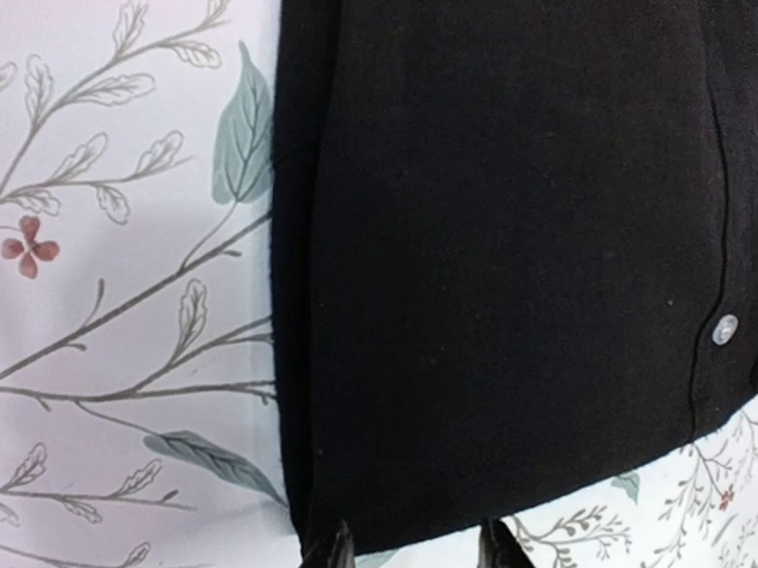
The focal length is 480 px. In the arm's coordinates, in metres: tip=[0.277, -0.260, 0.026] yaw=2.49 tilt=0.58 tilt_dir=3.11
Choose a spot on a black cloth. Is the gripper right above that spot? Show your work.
Black cloth: pixel (543, 161)
Going straight down, the gripper lands at: (378, 497)
Offset right in the image ≈ 0.042 m
Offset up in the image ≈ 0.082 m
Image right, in the arm's axes = (cos(yaw), sin(yaw)) = (cos(2.49), sin(2.49)) = (-0.795, 0.606)
Image up, in the arm's axes = (-sin(yaw), cos(yaw)) = (-0.606, -0.795)
Move = offset right · image right + offset up · image up = 0.042 · (-0.795, 0.606) + 0.082 · (-0.606, -0.795) = (-0.083, -0.040) m
Target = tip + move = (0.277, -0.260) + (-0.083, -0.040) = (0.194, -0.300) m
Length of the move = √((-0.083)² + (-0.040)²) = 0.092 m
Lined up (within 0.02 m)? 0.092 ≥ 0.02, so no
